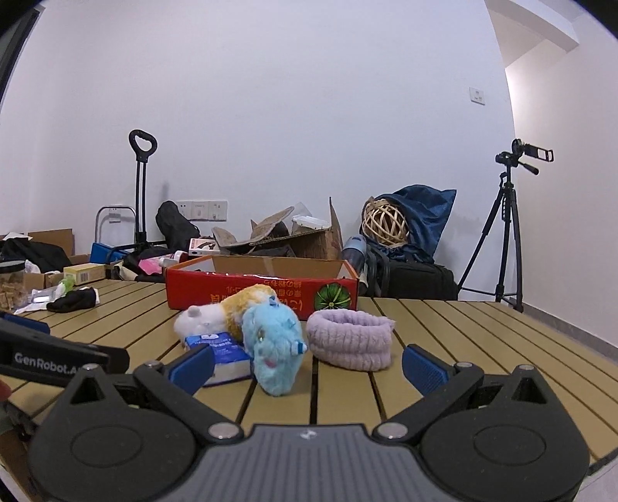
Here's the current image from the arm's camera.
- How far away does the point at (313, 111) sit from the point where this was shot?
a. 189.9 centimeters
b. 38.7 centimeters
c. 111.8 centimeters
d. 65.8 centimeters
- c. 111.8 centimeters
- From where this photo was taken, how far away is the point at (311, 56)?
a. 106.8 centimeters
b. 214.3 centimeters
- a. 106.8 centimeters
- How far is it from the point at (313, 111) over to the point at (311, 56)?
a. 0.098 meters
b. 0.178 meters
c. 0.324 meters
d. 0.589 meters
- c. 0.324 meters
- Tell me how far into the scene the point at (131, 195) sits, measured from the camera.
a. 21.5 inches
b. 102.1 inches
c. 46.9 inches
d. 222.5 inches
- c. 46.9 inches
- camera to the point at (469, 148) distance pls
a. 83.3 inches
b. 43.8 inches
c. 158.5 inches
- b. 43.8 inches
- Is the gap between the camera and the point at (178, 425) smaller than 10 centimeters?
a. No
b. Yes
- b. Yes
